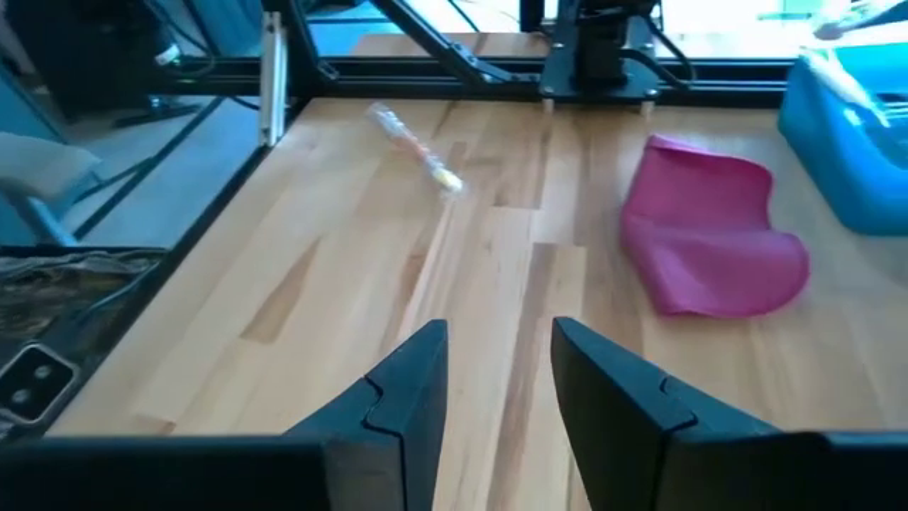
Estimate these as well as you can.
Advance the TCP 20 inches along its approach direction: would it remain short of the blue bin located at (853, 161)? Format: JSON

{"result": false}

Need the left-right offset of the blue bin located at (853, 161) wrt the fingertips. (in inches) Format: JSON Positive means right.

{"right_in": 11.3}

